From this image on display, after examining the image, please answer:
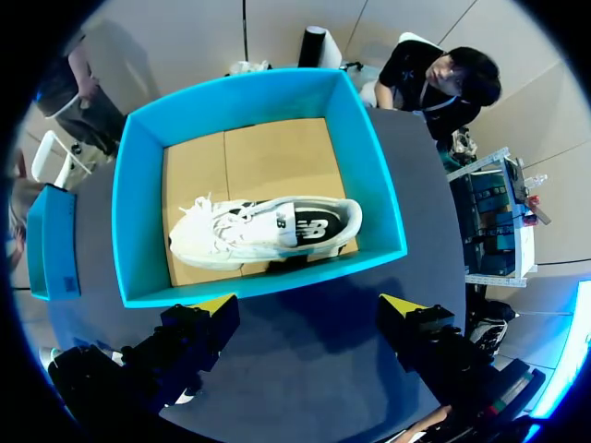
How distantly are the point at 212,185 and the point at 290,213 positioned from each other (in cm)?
18.8

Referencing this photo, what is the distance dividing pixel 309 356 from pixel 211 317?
0.32 metres

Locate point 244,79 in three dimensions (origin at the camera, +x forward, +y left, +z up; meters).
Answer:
(0.219, 0.097, 0.222)

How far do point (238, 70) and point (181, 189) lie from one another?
1216 mm

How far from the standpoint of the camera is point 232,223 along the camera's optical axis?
23.5 centimetres

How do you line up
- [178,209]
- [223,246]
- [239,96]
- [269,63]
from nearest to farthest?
[223,246], [239,96], [178,209], [269,63]

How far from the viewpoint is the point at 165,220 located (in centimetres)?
29.5

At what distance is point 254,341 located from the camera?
0.30 m

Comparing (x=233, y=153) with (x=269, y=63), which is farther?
(x=269, y=63)

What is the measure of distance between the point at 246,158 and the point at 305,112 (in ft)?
0.49

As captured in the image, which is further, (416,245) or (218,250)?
(416,245)

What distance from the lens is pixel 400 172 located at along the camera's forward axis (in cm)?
39.2

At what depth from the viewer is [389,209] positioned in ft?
0.76

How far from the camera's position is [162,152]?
30.3 centimetres

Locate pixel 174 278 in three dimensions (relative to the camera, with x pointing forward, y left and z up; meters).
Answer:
(0.286, 0.244, -0.094)

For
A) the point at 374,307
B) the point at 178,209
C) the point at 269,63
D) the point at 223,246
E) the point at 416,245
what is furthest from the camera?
the point at 269,63

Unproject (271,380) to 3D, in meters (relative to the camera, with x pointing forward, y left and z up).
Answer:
(0.292, 0.072, -0.306)

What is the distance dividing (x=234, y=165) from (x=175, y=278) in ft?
0.77

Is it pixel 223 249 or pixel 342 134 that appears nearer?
pixel 223 249

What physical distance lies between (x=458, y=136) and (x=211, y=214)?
1855 millimetres

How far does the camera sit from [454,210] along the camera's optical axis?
0.41m

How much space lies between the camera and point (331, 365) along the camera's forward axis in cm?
31.4

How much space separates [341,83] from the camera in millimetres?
255
